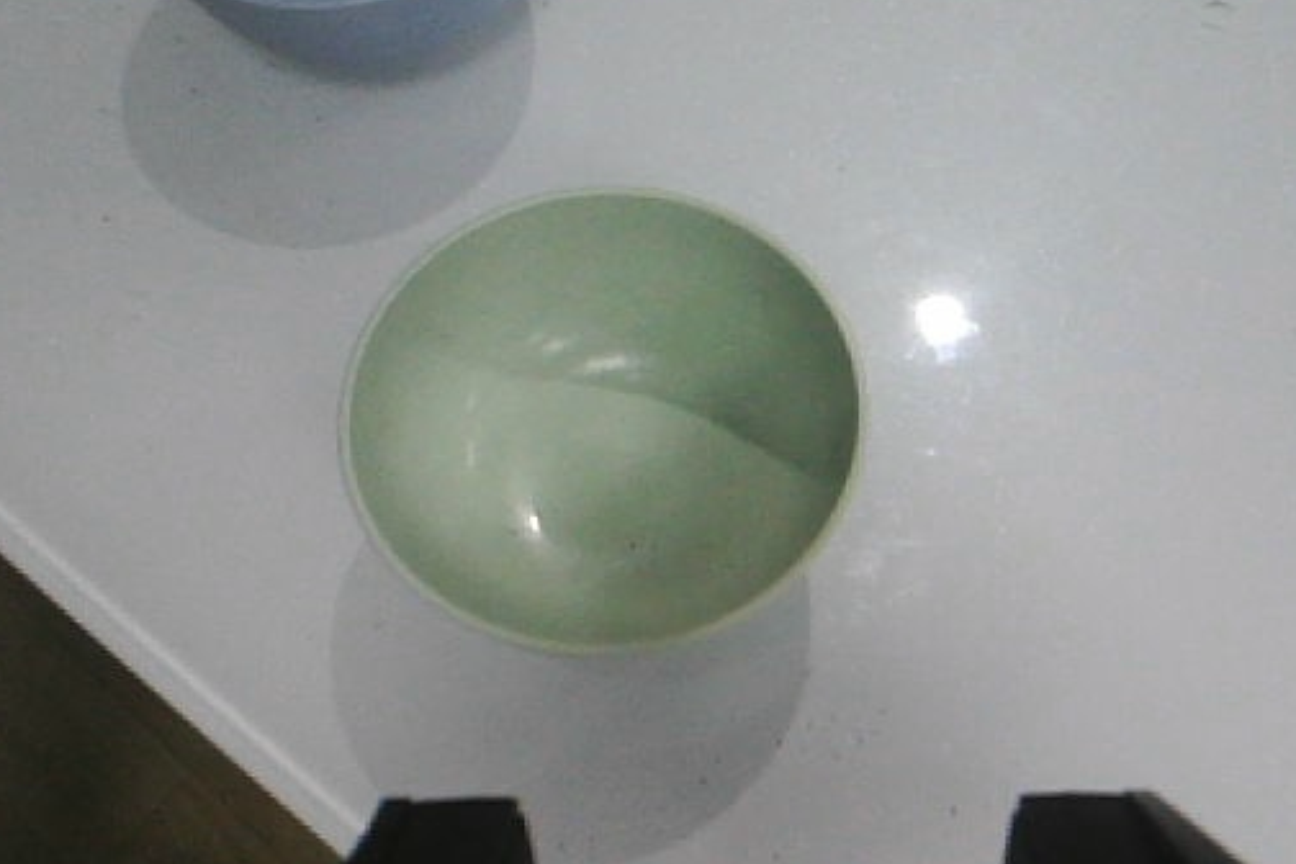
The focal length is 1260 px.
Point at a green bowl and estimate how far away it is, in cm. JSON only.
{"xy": [603, 410], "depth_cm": 37.2}
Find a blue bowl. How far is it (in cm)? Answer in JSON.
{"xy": [351, 19], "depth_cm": 37.5}
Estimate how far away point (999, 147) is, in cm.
42.7
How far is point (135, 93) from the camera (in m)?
0.427
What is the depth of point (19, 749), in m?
1.114
